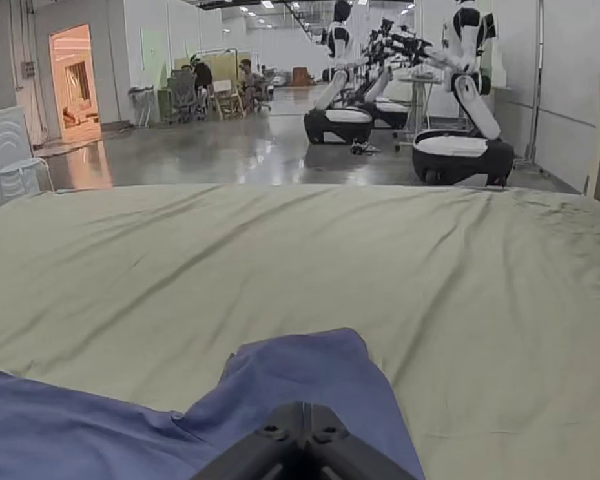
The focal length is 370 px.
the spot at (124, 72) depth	21 feet
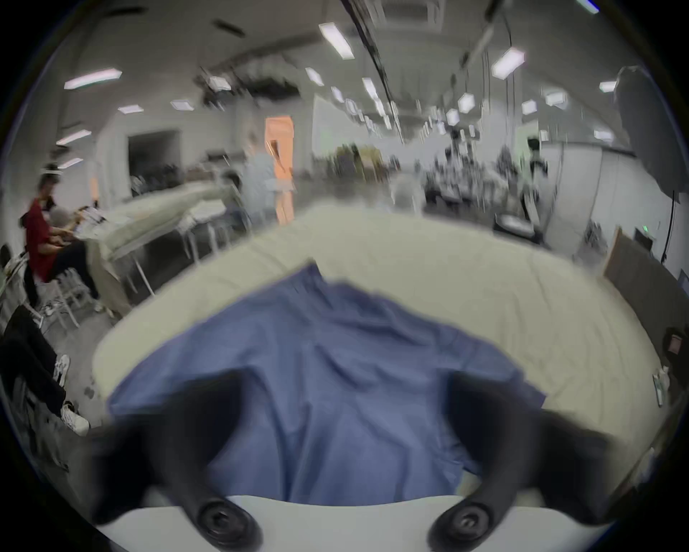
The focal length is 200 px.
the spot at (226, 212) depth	3 feet
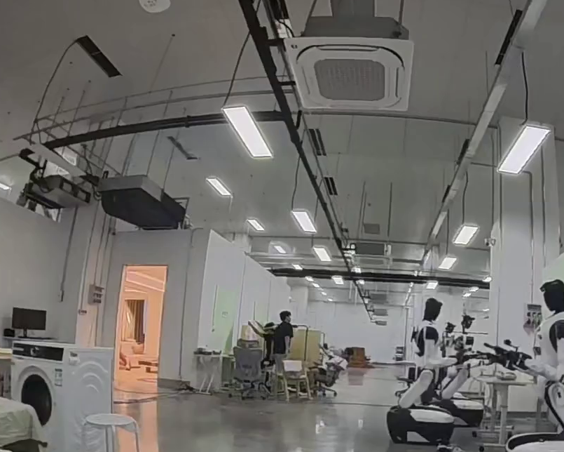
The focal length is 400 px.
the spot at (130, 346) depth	27 feet
